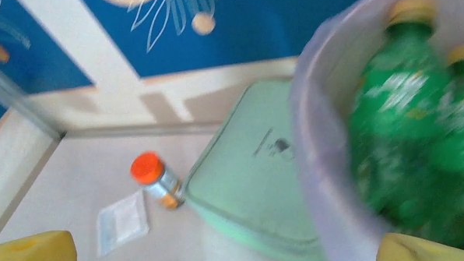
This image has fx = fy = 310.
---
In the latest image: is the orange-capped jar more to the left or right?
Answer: left
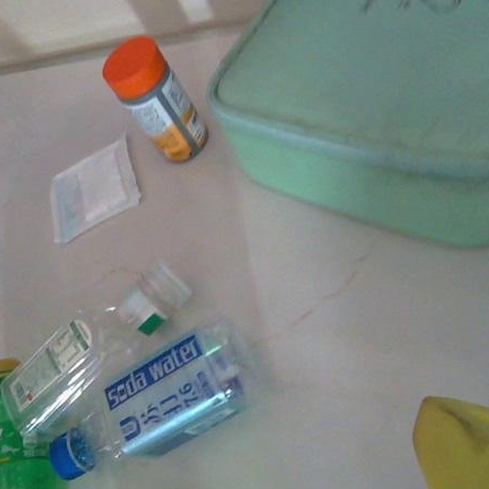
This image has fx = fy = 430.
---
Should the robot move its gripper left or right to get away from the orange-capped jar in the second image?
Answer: right
